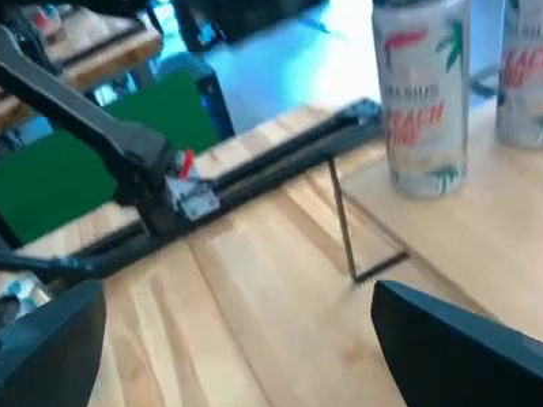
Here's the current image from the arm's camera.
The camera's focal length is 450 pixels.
According to the wrist camera, the can at pixel (421, 14) sits relative to the claw's center line at 8 cm up.
Along the tool axis, the can at pixel (421, 14) sits beyond the tool tip by 18 cm.
To line up with the can at pixel (421, 14), the gripper must shift right.
